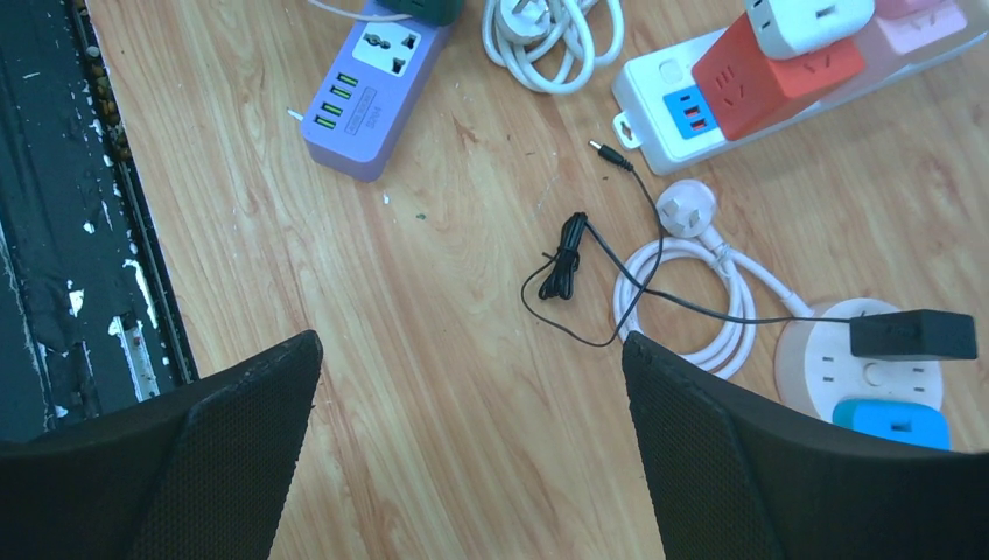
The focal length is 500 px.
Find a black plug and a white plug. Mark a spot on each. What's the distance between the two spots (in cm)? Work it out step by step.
Black plug: at (918, 335), depth ≈ 27.9 cm
White plug: at (798, 26), depth ≈ 26.6 cm
Difference in the image plane ≈ 18.3 cm
Depth difference = 27.9 - 26.6 = 1.3 cm
Distance = √(difference in the image plane² + depth difference²) = √(18.3² + 1.3²) = 18.3 cm
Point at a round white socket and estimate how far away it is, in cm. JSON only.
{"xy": [826, 378], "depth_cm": 31.7}
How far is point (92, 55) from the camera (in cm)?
31.6
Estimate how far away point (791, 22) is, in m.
0.265
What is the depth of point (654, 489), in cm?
11.9
